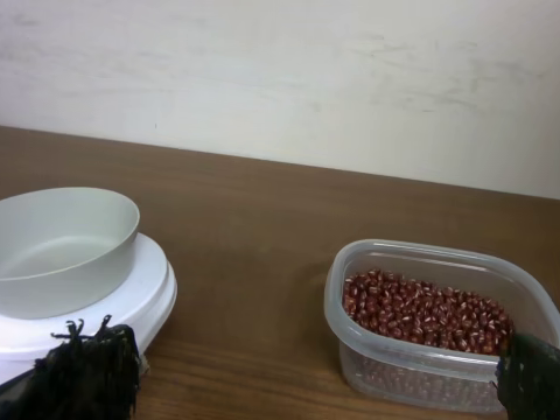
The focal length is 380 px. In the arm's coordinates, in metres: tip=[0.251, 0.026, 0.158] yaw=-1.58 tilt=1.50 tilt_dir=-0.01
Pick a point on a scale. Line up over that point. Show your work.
Scale: pixel (2, 342)
Going straight down, the gripper lands: below the picture
Offset right in the picture ≈ -0.198 m
Offset up in the picture ≈ 0.102 m
Picture right, in the arm's axes = (cos(yaw), sin(yaw)) = (cos(-1.58), sin(-1.58)) = (-0.009, -1.000)
Picture up, in the arm's axes = (-sin(yaw), cos(yaw)) = (1.000, -0.009)
Move = offset right × picture right + offset up × picture up = -0.198 × (-0.009, -1.000) + 0.102 × (1.000, -0.009) = (0.104, 0.197) m
Target = tip + move = (0.251, 0.026) + (0.104, 0.197) = (0.355, 0.223) m
Distance to move = √(0.104² + 0.197²) = 0.223 m
Lined up before moving (within 0.02 m)? 0.223 ≥ 0.02, so no
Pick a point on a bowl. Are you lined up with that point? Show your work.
Bowl: pixel (43, 244)
Going straight down, the gripper lands: below the picture
Offset right in the picture ≈ -0.228 m
Offset up in the picture ≈ 0.192 m
Picture right, in the arm's axes = (cos(yaw), sin(yaw)) = (cos(-1.58), sin(-1.58)) = (-0.009, -1.000)
Picture up, in the arm's axes = (-sin(yaw), cos(yaw)) = (1.000, -0.009)
Move = offset right × picture right + offset up × picture up = -0.228 × (-0.009, -1.000) + 0.192 × (1.000, -0.009) = (0.194, 0.226) m
Target = tip + move = (0.251, 0.026) + (0.194, 0.226) = (0.445, 0.252) m
Distance to move = √(0.194² + 0.226²) = 0.298 m
Lined up (within 0.02 m)? 0.298 ≥ 0.02, so no
